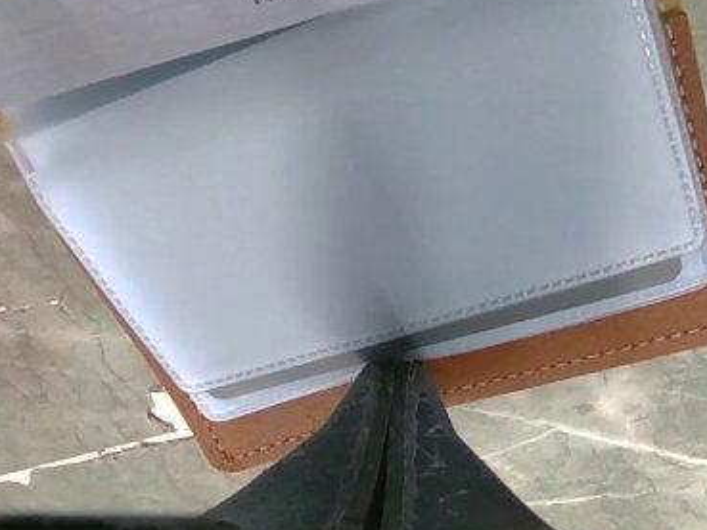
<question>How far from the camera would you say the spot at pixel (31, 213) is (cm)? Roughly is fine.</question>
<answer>Approximately 15 centimetres.</answer>
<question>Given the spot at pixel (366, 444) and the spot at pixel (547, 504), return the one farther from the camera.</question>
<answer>That's the spot at pixel (547, 504).</answer>
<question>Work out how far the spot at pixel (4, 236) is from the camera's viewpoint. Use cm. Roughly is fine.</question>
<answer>The depth is 15 centimetres.</answer>
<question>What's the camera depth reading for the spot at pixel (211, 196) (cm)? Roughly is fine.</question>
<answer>Depth: 13 centimetres.</answer>
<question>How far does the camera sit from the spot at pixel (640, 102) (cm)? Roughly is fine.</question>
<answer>I'd estimate 11 centimetres.</answer>
